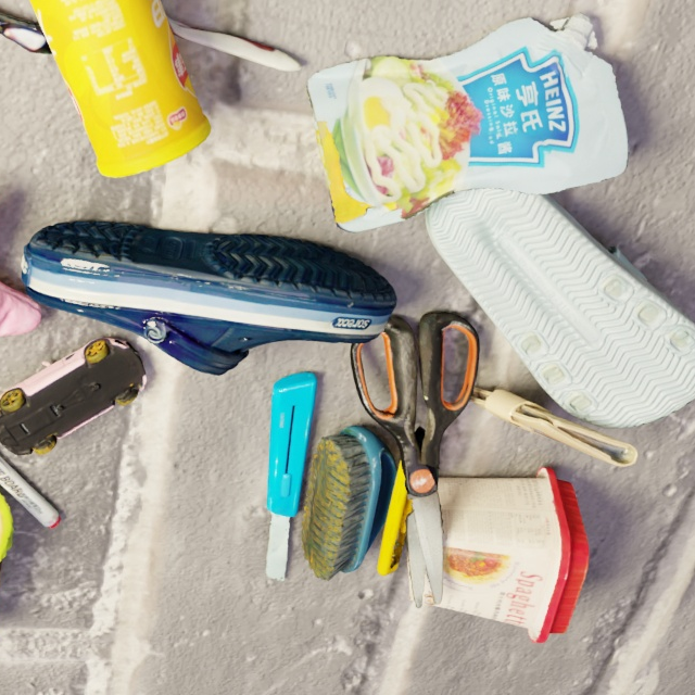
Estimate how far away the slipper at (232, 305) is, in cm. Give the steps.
Edges: (22, 279), (393, 312)
Physical span across the view ≈ 24.8 cm
Apparent span = √((393 - 22)² + (312 - 279)²) = 372 px
Focal length ≈ 1000 px
Depth = focal length × physical span / apparent span = 1000 × 24.8 / 372 = 66.7 cm
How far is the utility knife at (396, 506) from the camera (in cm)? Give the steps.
Edges: (395, 439), (387, 575)
Physical span across the view ≈ 11.0 cm
Apparent span = √((395 - 387)² + (575 - 439)²) = 136 px
Depth = focal length × physical span / apparent span = 1000 × 11.0 / 136 = 80.9 cm
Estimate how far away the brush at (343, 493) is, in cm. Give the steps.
Edges: (362, 425), (324, 579)
Physical span across the view ≈ 12.9 cm
Apparent span = √((362 - 324)² + (579 - 425)²) = 159 px
Depth = focal length × physical span / apparent span = 1000 × 12.9 / 159 = 81.1 cm
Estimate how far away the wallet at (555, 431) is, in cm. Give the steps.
Edges: (473, 392), (636, 462)
Physical span across the view ≈ 13.2 cm
Apparent span = √((636 - 473)² + (462 - 392)²) = 177 px
Depth = focal length × physical span / apparent span = 1000 × 13.2 / 177 = 74.6 cm
